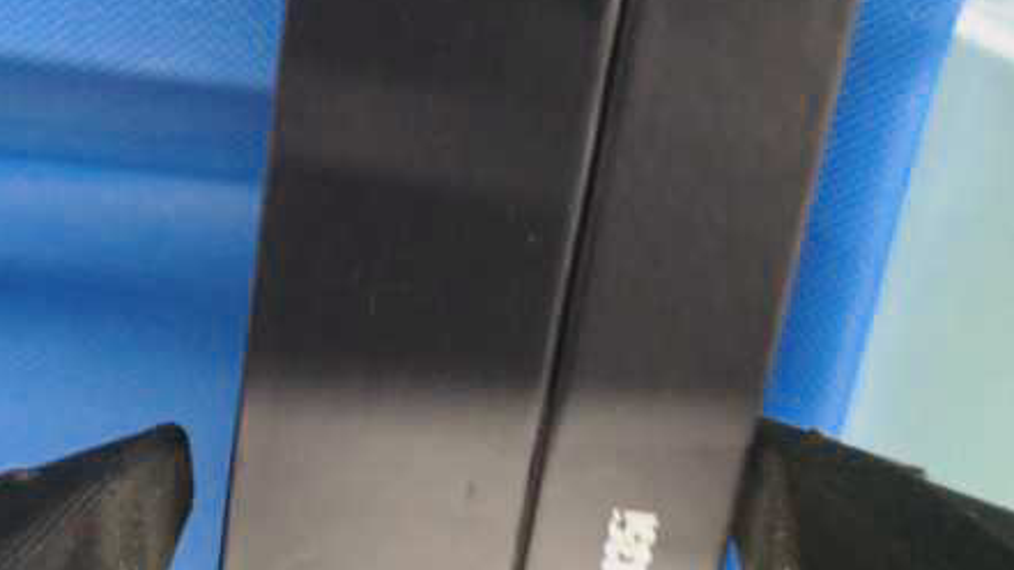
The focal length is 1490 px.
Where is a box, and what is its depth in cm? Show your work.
Position in the image: (516, 412)
Opposite edges: (247, 362), (756, 423)
Size in pixels = sqrt((756 - 247)^2 + (423 - 362)^2) = 513 px
Real size: about 5.1 cm
Distance = focal length * real size / size in pixels = 1490 * 5.1 / 513 = 14.8 cm
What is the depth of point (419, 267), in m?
0.14
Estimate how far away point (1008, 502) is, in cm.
27.8
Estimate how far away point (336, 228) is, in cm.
14.4
